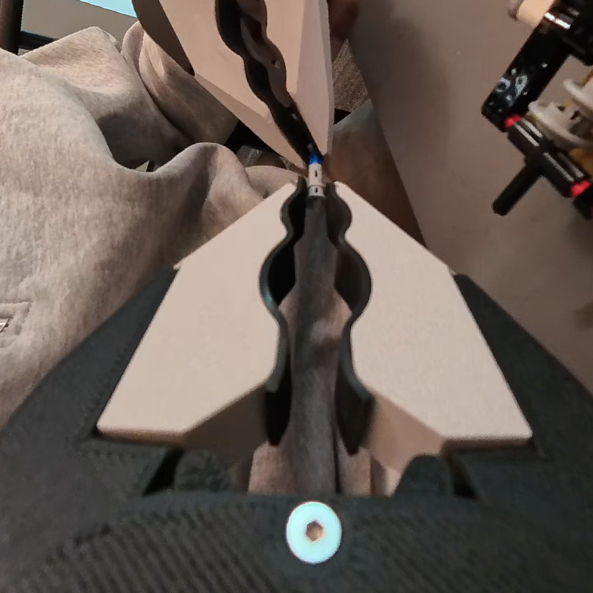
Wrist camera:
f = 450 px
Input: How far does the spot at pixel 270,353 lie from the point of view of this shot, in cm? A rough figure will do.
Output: Around 8 cm.
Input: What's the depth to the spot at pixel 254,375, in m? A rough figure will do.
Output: 0.08 m, roughly.
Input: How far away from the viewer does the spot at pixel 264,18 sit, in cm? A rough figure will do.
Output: That's 16 cm.
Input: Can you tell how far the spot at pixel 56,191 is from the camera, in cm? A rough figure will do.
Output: Roughly 24 cm.
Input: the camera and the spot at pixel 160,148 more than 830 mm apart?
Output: No.
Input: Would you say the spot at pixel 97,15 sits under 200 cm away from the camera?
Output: No.
